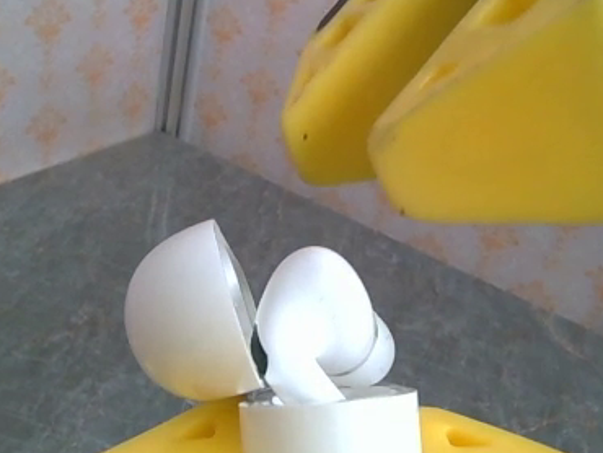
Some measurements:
Q1. Where along the depth axis is pixel <246, 382>, counting from the camera in centimeters? Just the number.
A1. 7.9

Q2. Depth-wise, pixel <585, 259> or pixel <331, 193>: which comes first?
A2. pixel <585, 259>

Q3. which one closer to camera, pixel <85, 339> or pixel <540, 199>?
A3. pixel <540, 199>

